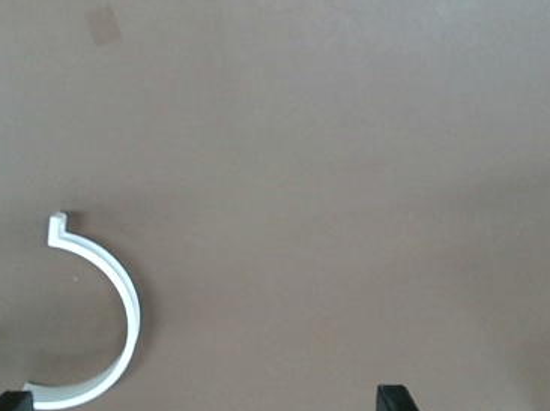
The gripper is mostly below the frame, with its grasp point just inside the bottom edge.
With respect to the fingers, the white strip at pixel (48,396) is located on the left.
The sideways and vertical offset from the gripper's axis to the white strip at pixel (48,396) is 16.9cm to the left and 16.5cm down.
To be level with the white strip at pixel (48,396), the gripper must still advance 35.1cm.
